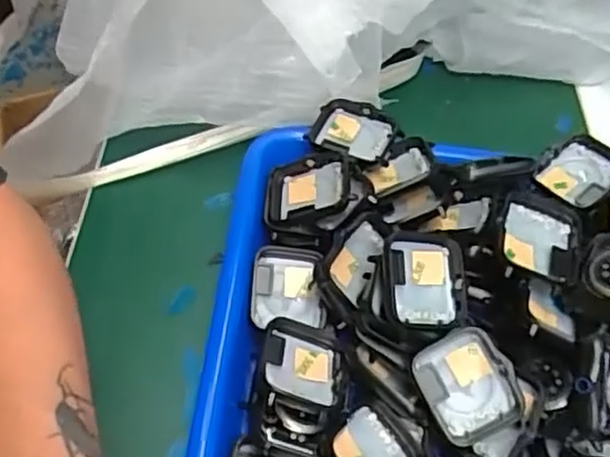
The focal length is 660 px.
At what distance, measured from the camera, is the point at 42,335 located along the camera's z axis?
0.841 feet

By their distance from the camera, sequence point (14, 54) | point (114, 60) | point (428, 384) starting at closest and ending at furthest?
point (428, 384) < point (114, 60) < point (14, 54)

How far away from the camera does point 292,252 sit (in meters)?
0.329

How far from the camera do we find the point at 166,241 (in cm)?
36.1

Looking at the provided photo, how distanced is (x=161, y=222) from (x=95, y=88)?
0.119 m

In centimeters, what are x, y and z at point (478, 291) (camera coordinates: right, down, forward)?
(8.3, 3.0, 32.4)

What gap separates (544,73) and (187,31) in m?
0.243

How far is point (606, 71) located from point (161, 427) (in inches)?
14.33

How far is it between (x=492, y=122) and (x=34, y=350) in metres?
0.314

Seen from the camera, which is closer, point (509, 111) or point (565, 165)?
point (565, 165)

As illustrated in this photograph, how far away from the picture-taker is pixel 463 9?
1.326 feet

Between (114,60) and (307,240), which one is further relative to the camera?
(114,60)

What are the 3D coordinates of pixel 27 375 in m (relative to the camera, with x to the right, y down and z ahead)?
(-0.101, 0.053, 0.240)

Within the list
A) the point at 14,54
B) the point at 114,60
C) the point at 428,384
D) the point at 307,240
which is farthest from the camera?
the point at 14,54

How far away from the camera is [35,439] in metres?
0.221

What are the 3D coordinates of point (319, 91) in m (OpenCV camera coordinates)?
(0.008, -0.074, 0.354)

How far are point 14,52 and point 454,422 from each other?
1.406m

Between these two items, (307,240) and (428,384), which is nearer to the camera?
(428,384)

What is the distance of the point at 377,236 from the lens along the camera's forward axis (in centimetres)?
32.7

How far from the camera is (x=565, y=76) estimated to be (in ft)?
1.505

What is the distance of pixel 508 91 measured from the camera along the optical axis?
17.42 inches

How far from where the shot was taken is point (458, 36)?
0.434 meters

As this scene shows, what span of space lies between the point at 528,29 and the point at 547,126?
0.064 m
